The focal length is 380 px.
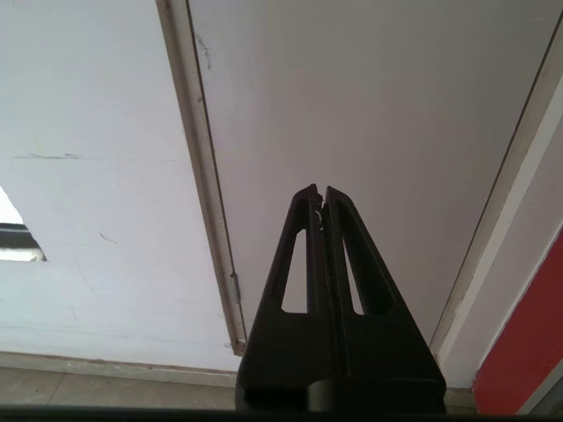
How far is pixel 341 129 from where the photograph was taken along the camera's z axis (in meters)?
0.63

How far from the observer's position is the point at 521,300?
0.78 meters

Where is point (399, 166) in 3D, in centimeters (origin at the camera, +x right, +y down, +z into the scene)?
(20.7, -7.7, 66.5)

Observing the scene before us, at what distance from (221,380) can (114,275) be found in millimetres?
485

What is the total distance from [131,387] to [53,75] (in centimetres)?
97.3

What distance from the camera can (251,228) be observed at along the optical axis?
0.80 m

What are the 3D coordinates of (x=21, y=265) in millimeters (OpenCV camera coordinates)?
(-628, 133, 930)

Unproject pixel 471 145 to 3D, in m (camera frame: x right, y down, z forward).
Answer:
(0.313, -0.108, 0.624)

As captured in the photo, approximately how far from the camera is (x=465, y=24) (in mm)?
516

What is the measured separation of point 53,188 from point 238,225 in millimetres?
368

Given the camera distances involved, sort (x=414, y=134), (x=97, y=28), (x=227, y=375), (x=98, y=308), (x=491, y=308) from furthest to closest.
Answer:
(x=227, y=375) → (x=98, y=308) → (x=491, y=308) → (x=414, y=134) → (x=97, y=28)

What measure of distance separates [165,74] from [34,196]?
1.352 ft

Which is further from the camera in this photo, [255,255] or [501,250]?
[255,255]

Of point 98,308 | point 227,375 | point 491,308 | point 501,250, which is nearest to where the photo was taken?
point 501,250

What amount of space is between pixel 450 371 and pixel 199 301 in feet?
2.25

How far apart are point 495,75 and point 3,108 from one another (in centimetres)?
78.7

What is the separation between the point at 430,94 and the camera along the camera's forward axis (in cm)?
58.1

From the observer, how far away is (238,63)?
587mm

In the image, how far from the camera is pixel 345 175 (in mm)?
689

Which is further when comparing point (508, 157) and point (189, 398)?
point (189, 398)

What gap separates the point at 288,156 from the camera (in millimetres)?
679

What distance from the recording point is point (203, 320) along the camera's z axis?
98.2 centimetres
